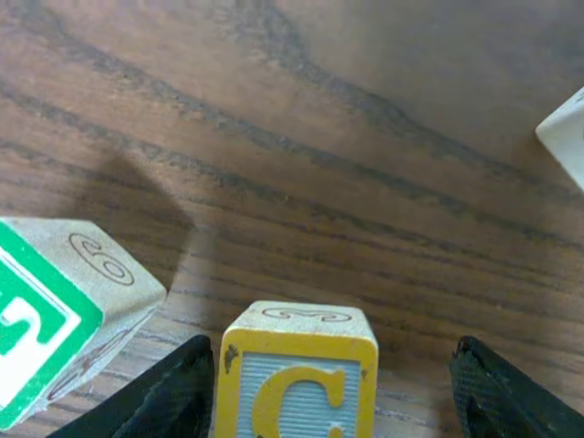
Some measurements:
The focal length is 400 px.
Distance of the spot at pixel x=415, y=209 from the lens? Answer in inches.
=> 4.1 inches
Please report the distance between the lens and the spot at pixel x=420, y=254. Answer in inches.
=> 4.1 inches
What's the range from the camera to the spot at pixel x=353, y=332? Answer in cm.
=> 7.6 centimeters
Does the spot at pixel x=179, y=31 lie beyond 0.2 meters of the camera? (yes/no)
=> No
